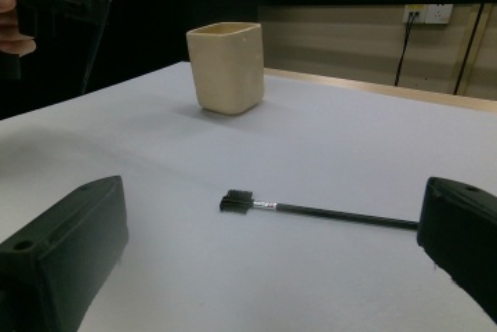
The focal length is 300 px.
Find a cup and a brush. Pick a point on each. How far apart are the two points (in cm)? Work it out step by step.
Cup: pixel (225, 44), depth ≈ 36.6 cm
Brush: pixel (236, 202), depth ≈ 26.4 cm
Offset in the image plane ≈ 18.0 cm
Depth offset = 36.6 - 26.4 = 10.2 cm
Total distance = √(offset in the image plane² + depth offset²) = √(18.0² + 10.2²) = 20.7 cm
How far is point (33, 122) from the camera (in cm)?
47.5
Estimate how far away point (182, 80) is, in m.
0.59
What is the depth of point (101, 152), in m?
0.37
